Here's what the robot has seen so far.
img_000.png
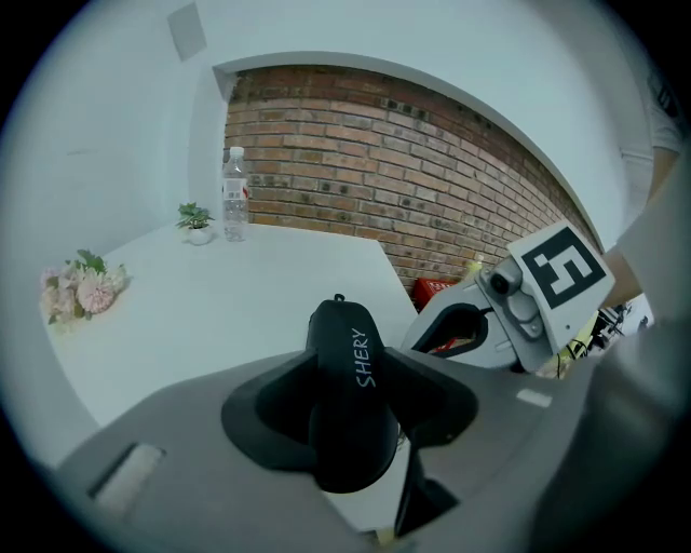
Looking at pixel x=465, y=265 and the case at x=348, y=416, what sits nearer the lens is the case at x=348, y=416.
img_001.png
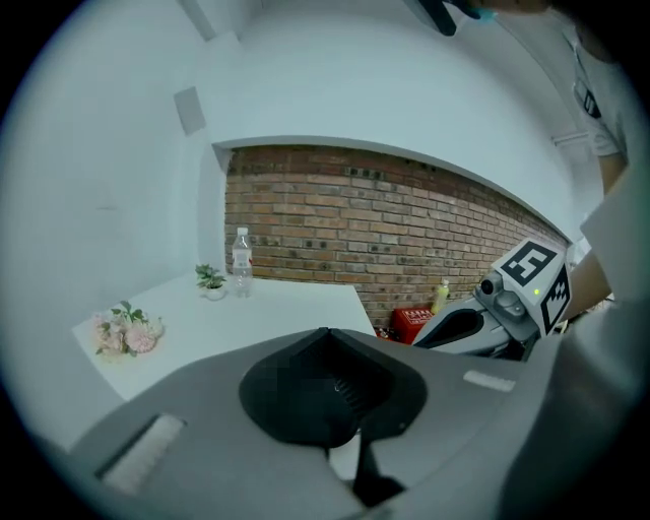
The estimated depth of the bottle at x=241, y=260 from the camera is 43.6 centimeters.
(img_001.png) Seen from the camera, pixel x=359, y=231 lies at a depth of 81.2 centimeters.
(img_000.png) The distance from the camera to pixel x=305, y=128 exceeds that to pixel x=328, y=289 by 25.1 centimeters.
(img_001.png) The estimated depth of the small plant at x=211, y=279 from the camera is 42.3 centimeters.
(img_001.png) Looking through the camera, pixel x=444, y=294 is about 79.3 centimeters away.
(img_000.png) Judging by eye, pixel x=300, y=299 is 23.1 centimeters from the camera.
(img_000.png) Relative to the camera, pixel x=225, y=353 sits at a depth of 13.3 centimeters.
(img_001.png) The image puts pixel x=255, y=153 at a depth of 70.8 centimeters.
